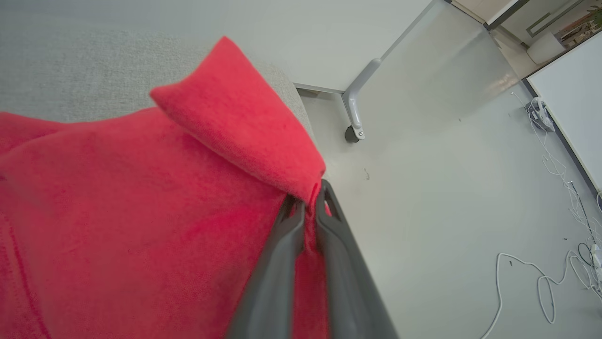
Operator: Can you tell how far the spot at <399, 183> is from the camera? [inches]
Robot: 34.9
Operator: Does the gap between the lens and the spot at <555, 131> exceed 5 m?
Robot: No
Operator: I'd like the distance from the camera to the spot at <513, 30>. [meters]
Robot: 2.870
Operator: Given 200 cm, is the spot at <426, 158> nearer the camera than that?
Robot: Yes
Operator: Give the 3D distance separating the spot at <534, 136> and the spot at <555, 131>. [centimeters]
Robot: 53.6
